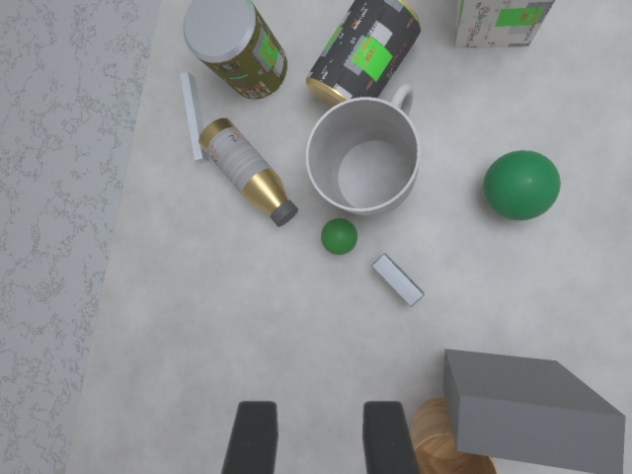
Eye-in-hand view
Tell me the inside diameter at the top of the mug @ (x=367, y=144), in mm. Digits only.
91
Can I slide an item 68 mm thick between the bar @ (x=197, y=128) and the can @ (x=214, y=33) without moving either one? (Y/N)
N
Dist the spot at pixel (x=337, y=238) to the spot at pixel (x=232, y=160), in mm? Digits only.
142
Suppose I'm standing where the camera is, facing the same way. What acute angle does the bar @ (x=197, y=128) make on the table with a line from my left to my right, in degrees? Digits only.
79
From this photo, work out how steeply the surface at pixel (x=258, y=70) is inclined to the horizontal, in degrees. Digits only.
90
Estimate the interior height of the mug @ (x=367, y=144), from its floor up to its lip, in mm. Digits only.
114
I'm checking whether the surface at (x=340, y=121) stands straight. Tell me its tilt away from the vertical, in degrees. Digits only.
1
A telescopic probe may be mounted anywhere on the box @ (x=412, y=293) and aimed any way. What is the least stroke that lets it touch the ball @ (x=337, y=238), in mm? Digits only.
27
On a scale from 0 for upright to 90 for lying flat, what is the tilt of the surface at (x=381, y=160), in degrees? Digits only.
90
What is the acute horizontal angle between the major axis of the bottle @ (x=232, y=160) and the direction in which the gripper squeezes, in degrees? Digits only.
49
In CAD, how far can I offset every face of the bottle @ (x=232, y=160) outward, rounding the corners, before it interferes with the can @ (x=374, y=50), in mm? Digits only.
88
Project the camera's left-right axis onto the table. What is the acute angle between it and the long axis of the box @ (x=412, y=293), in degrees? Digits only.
46
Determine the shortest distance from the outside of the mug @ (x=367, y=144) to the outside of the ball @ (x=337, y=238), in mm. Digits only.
11
